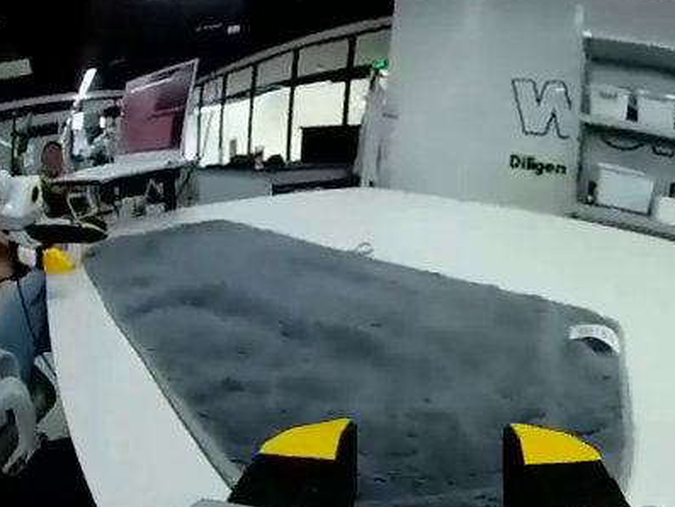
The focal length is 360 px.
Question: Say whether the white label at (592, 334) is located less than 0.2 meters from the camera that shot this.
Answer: no

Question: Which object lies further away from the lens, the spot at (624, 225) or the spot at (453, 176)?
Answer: I think the spot at (453, 176).

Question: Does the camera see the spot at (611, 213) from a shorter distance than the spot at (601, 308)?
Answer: no

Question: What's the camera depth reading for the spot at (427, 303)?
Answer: About 0.33 meters.

